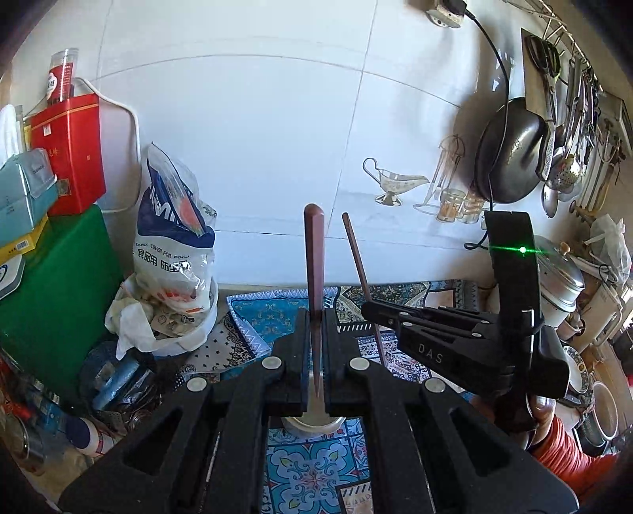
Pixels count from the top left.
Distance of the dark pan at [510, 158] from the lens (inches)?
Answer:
11.7 inches
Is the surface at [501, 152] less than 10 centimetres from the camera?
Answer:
no
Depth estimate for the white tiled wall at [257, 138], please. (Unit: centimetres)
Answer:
32.1 centimetres
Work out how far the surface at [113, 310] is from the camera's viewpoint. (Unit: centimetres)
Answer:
28.2 centimetres
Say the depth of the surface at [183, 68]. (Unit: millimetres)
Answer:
231 millimetres
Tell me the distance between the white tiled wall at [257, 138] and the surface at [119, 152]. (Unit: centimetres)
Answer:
24.6 centimetres
